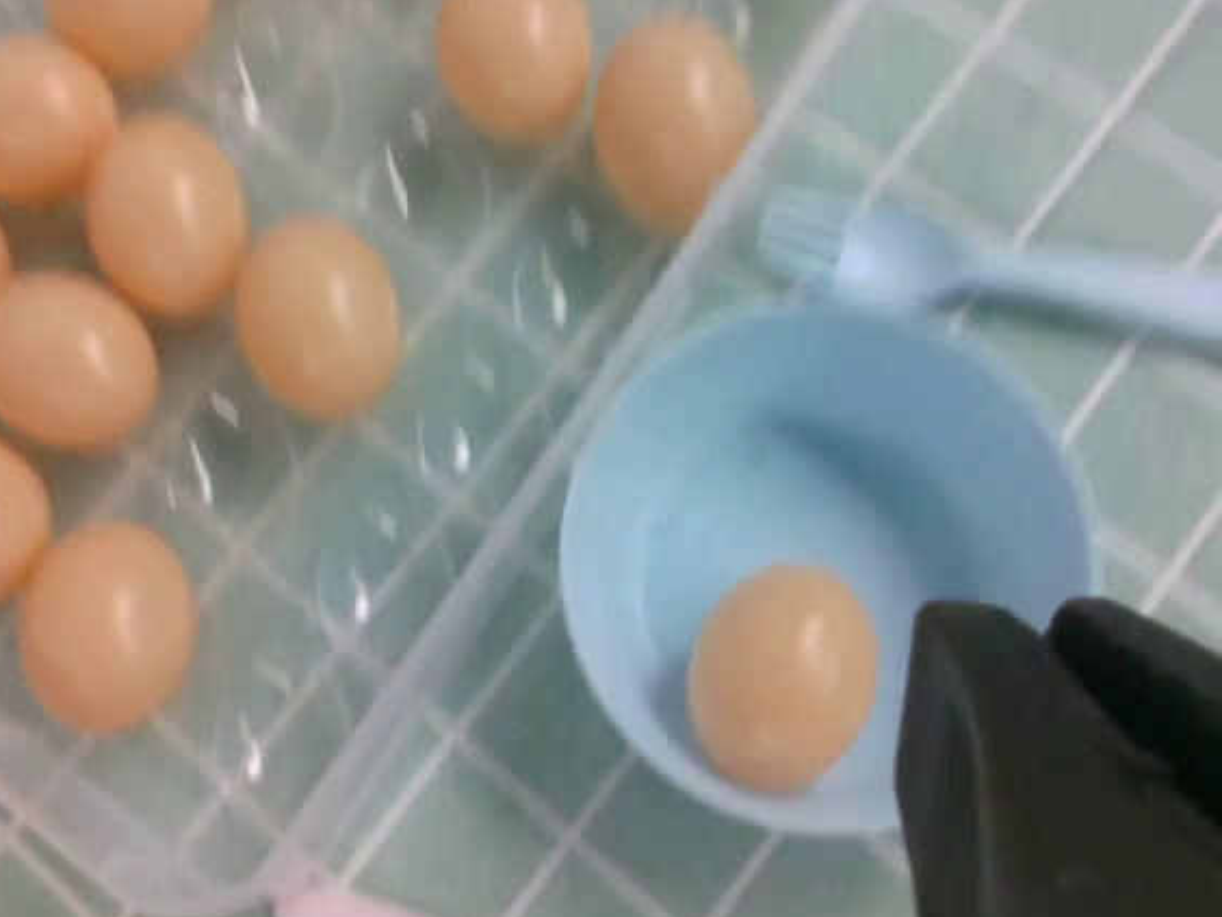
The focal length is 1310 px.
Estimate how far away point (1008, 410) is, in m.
0.317
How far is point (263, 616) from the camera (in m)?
0.372
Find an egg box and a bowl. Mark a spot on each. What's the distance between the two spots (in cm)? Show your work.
Egg box: pixel (404, 605), depth ~ 36.8 cm
Bowl: pixel (822, 389), depth ~ 34.1 cm
Difference across the image ~ 12.6 cm
Depth difference = 36.8 - 34.1 = 2.7 cm
Distance = sqrt(difference across the image**2 + depth difference**2) = sqrt(12.6**2 + 2.7**2) = 12.9 cm
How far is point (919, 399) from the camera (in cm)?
33.1
